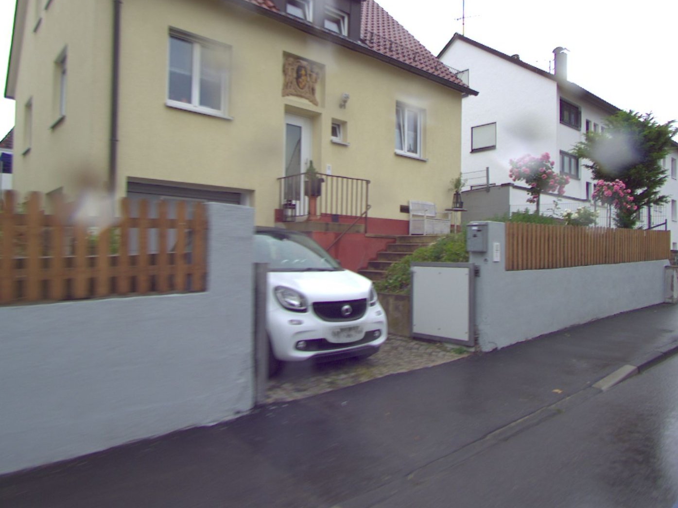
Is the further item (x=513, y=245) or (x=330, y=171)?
(x=330, y=171)

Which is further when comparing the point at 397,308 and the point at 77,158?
the point at 77,158

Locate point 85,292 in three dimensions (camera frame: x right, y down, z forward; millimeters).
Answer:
(-1657, 239, 3131)

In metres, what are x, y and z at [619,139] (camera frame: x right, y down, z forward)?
(6.31, -2.48, 10.89)

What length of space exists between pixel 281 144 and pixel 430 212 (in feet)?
15.9

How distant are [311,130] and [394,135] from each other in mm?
2344

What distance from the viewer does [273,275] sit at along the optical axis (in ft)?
16.2

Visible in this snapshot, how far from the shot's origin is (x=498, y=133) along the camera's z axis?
2125cm

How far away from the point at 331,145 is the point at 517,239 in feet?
16.8

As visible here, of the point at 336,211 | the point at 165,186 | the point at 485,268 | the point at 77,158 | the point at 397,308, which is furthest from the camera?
the point at 336,211

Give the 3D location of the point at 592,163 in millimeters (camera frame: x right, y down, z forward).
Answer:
(6299, -2154, 12045)

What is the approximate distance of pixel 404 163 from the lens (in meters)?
12.2

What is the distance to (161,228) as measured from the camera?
3452mm

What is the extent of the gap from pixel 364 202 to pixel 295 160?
1962 millimetres

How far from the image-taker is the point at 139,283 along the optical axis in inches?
141

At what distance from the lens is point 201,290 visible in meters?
3.64

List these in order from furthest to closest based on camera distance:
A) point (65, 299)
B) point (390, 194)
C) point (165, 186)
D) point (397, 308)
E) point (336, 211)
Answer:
point (390, 194) > point (336, 211) > point (165, 186) > point (397, 308) > point (65, 299)

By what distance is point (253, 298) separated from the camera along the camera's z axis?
4916 millimetres

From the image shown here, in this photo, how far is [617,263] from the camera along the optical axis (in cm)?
919

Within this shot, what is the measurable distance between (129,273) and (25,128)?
40.1ft

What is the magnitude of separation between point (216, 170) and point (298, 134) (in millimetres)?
2390

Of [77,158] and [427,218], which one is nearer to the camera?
[77,158]

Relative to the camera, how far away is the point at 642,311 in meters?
9.48
